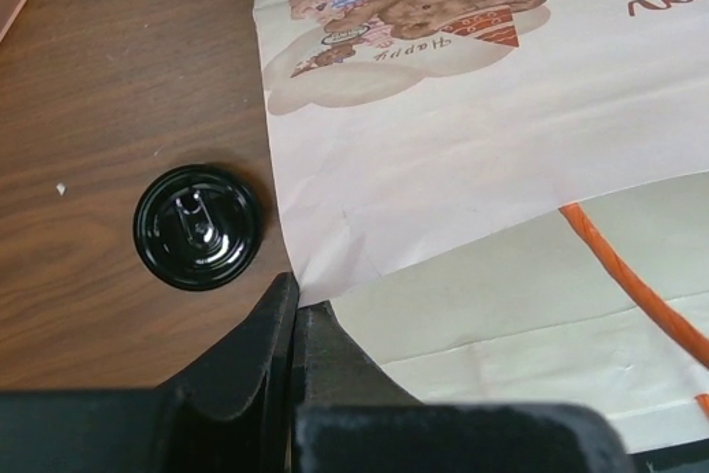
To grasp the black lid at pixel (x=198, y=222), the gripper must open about 8.9 cm.
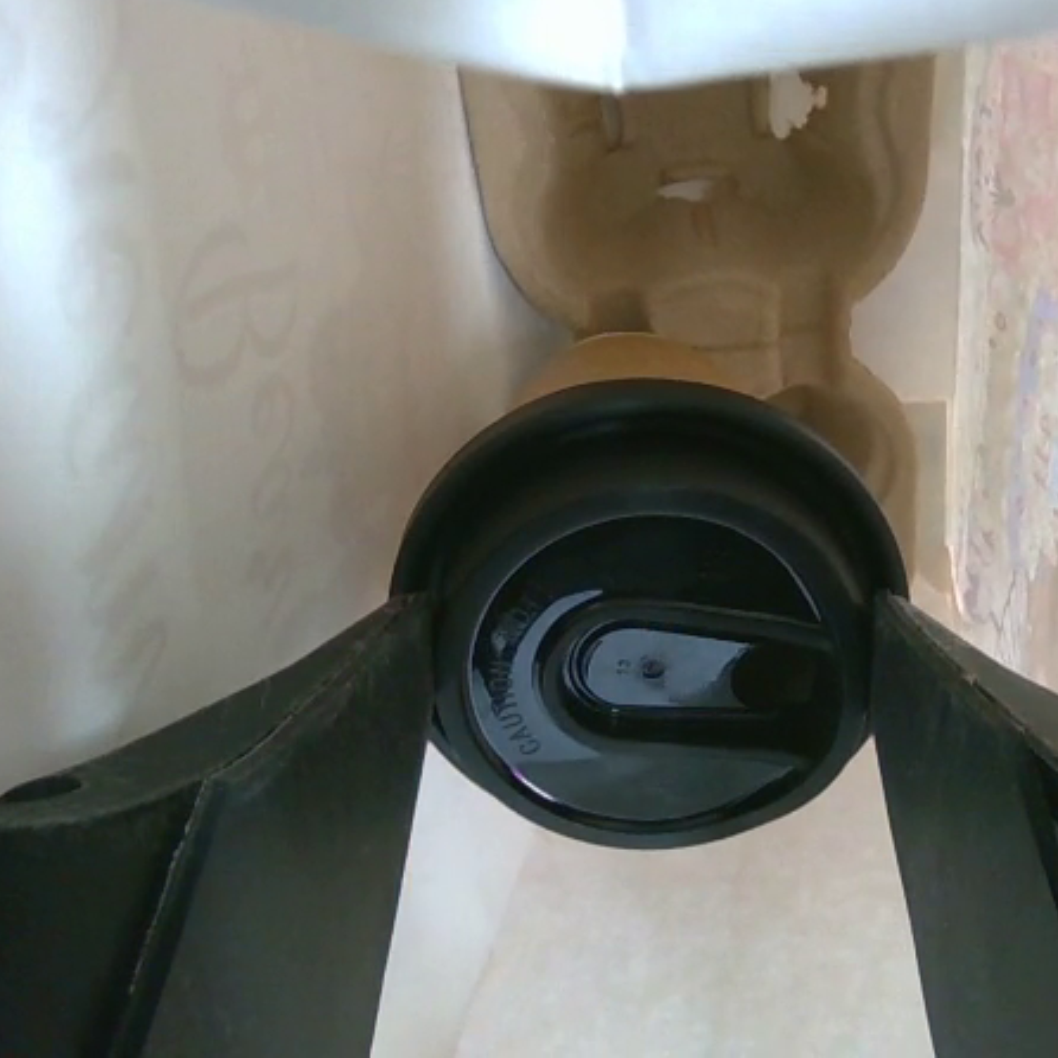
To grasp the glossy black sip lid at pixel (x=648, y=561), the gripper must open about 7.5 cm.
